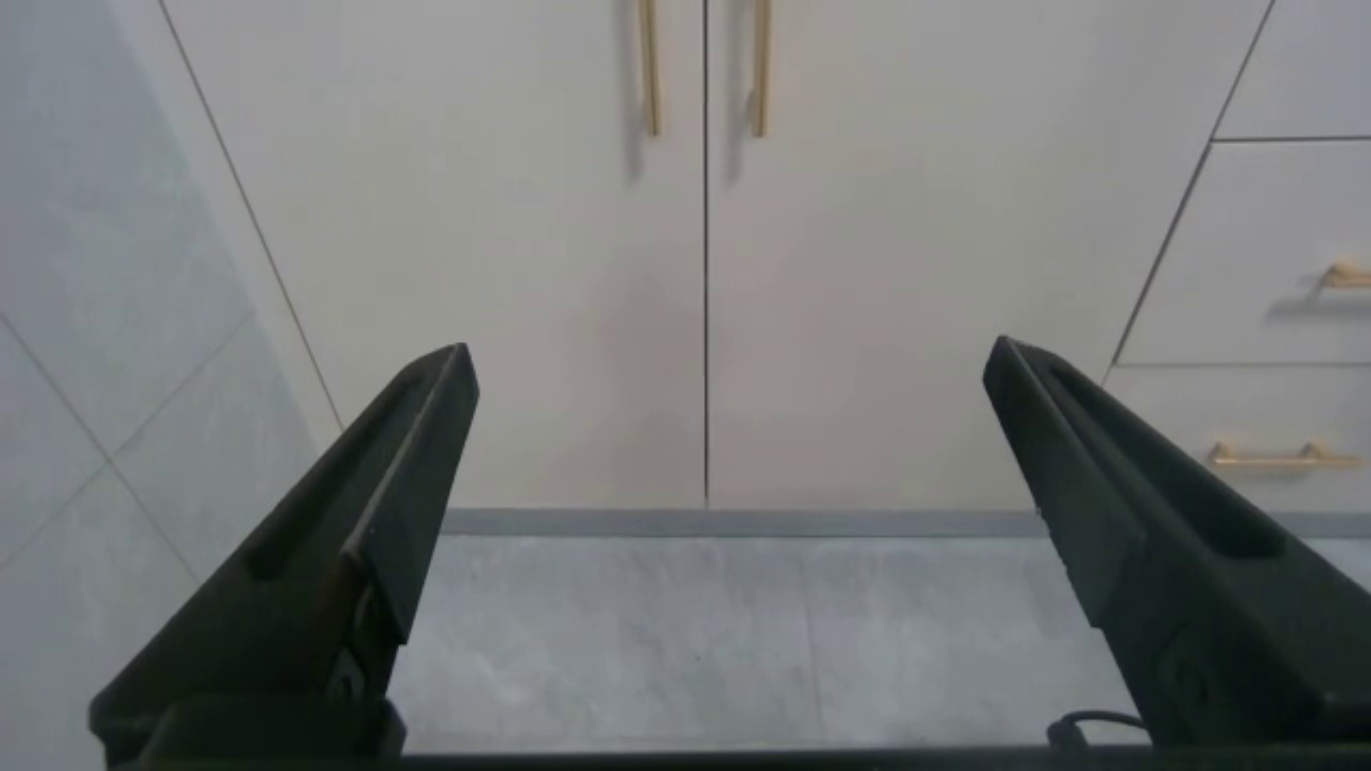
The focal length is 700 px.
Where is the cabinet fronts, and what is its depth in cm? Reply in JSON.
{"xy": [860, 255], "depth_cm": 62.8}
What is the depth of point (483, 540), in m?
0.948
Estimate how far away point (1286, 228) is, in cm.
60.4
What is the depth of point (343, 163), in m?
0.582
